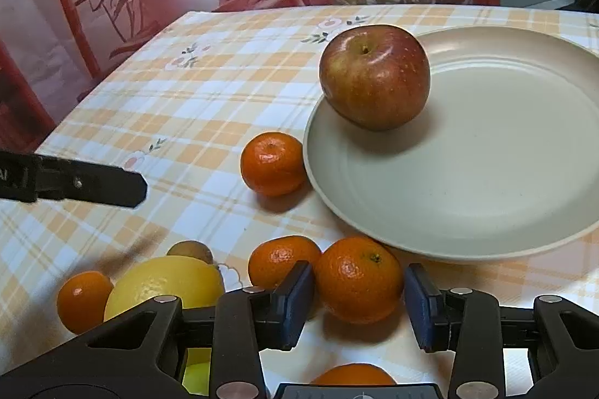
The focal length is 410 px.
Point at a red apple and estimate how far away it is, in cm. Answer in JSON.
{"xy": [375, 78], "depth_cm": 21.6}
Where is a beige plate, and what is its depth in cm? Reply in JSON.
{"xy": [514, 151], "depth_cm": 21.8}
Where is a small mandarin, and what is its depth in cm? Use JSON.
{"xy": [84, 301], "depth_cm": 18.5}
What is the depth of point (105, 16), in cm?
54.5
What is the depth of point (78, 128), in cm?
40.0
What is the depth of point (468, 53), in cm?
28.0
